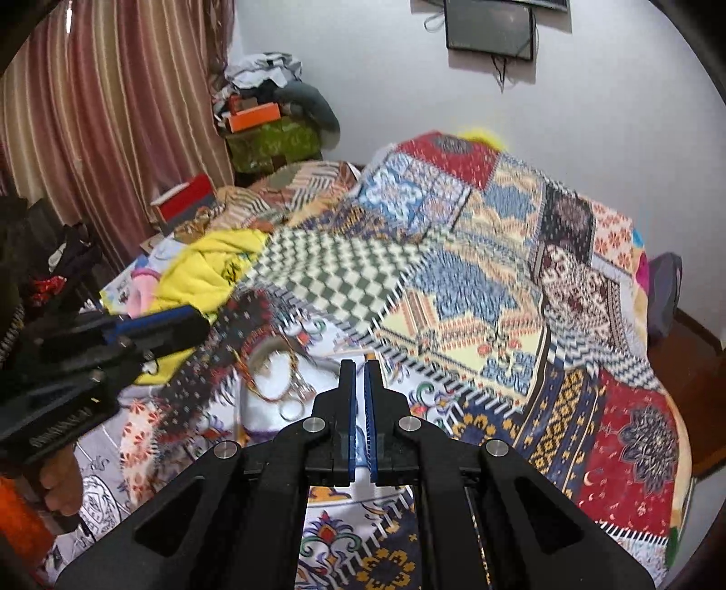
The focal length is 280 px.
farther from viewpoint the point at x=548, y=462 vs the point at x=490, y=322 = The point at x=490, y=322.
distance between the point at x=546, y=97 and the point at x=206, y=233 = 1462 mm.
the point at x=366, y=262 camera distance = 328 mm.
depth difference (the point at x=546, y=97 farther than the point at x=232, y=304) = 377 mm.
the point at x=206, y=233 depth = 761 mm.
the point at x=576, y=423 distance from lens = 181 mm.
